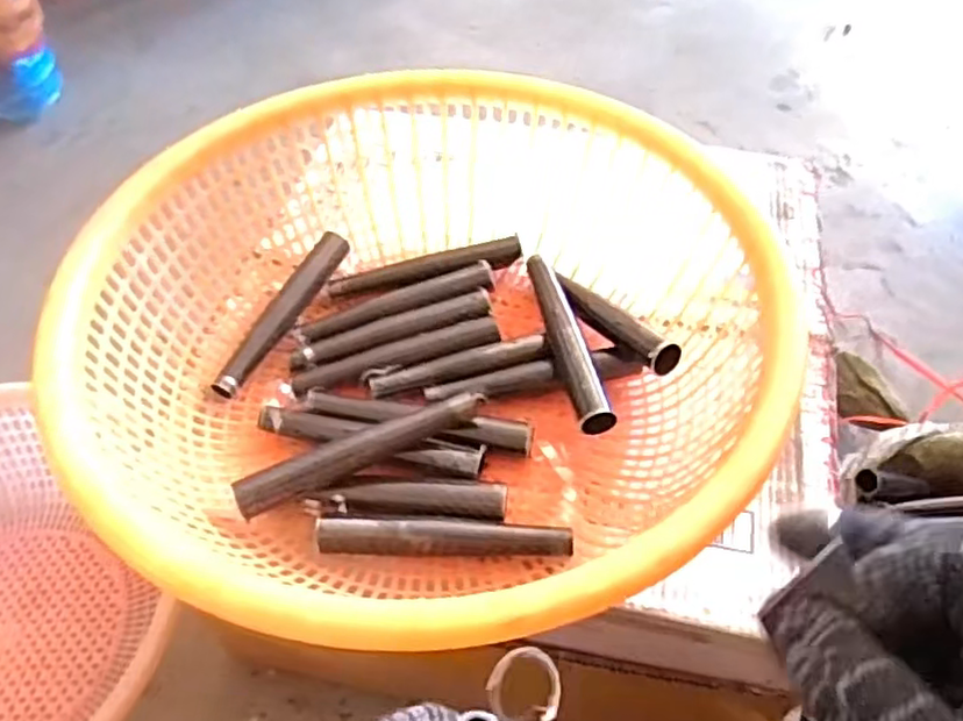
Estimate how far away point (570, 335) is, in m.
0.49
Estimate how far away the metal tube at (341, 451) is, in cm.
45.8
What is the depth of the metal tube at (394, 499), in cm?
45.7
